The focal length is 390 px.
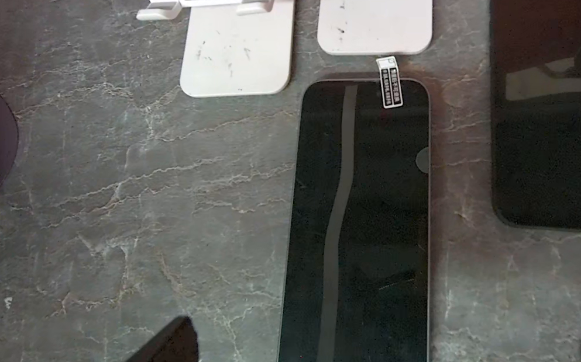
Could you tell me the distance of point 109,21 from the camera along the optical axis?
0.28m

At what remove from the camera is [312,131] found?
8.41 inches

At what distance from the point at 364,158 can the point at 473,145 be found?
0.06 m

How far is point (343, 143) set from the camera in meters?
0.21

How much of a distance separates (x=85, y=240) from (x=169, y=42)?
0.12 meters

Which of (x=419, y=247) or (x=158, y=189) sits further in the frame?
(x=158, y=189)

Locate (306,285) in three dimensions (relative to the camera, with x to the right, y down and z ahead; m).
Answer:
(0.010, 0.046, 0.205)

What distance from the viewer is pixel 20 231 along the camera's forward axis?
0.888 ft

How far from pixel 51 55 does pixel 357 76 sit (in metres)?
0.20

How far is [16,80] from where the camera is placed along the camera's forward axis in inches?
11.53

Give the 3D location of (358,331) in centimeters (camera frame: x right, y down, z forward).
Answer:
(3.4, 6.5, 19.4)

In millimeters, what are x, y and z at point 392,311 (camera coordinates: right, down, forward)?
(49, 56, 189)

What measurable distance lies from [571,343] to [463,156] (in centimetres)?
9.3

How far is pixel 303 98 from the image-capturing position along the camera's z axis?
0.713ft

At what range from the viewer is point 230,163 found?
9.28 inches

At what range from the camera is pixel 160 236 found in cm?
24.2

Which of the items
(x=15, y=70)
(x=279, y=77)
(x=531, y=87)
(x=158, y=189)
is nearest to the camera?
(x=531, y=87)

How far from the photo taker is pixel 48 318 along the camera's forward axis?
0.837ft

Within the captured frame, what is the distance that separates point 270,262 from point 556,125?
0.16m

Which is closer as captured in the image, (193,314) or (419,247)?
(419,247)

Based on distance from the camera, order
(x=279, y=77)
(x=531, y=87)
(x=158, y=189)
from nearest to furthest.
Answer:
(x=531, y=87) → (x=279, y=77) → (x=158, y=189)

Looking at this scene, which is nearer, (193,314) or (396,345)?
(396,345)

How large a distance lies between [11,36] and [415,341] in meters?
0.31
